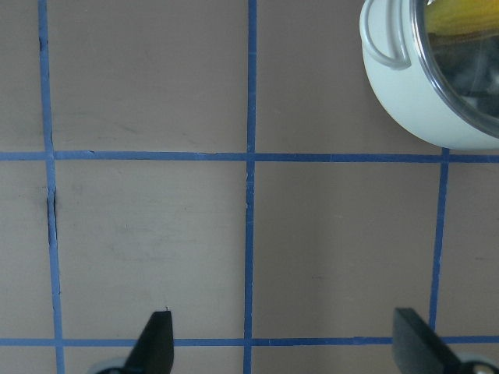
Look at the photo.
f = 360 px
how far left or right do the fingers have to go to be in line with the corn
Answer:
That's 18 cm to the right.
Quick one: depth of the corn?
Answer:
Roughly 34 cm.
Is the pot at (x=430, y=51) still farther away than 40 cm along the line the tool tip is pointing? Return a boolean.
Answer:
false
Tell me the sideways distance I'd have to cover to line up with the pot.
Answer:
About 14 cm to the right, I think.
